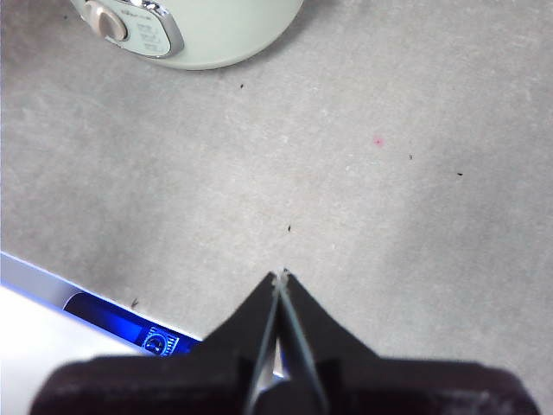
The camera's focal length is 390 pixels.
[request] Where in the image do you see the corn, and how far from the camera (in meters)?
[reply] I can't spot any corn.
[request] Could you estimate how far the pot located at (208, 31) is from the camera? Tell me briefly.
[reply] Approximately 0.351 meters.
